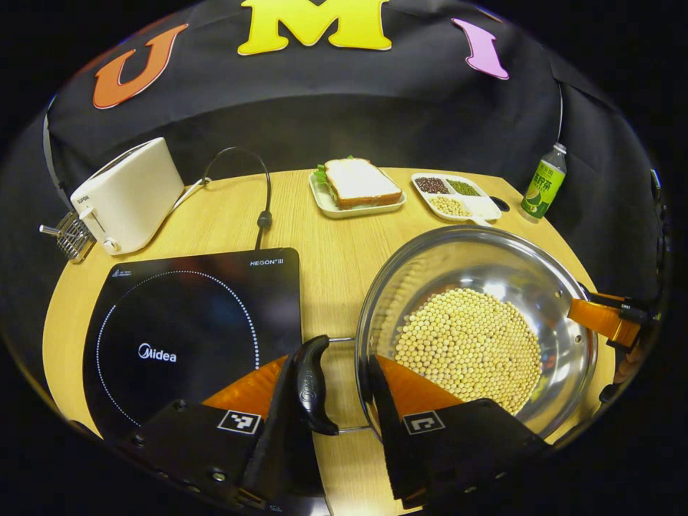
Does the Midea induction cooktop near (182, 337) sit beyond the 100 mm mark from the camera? Yes.
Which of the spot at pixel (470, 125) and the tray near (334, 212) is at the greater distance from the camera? The spot at pixel (470, 125).
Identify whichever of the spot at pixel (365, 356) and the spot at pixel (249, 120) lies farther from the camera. The spot at pixel (249, 120).
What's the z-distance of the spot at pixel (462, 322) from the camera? Around 214 mm.
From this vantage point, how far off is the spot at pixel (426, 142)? Around 550 mm.
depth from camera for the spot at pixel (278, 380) Around 107 mm.
